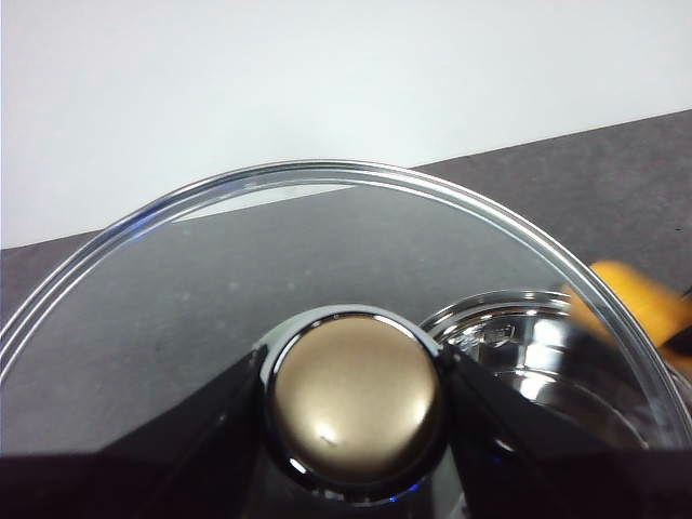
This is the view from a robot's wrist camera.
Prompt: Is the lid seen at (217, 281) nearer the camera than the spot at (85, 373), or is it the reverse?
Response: The spot at (85, 373) is nearer the lens.

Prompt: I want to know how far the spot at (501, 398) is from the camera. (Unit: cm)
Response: 10 centimetres from the camera.

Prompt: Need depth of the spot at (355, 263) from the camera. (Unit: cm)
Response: Its depth is about 69 centimetres.

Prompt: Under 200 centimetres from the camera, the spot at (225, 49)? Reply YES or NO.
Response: YES

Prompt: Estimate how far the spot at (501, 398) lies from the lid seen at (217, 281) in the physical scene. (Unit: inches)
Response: 25 inches or so.

